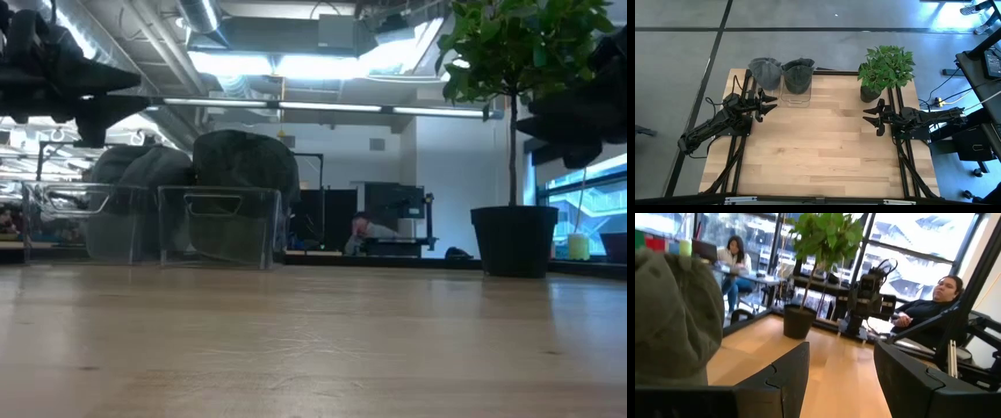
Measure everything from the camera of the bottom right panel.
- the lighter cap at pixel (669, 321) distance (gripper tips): 15.6 cm
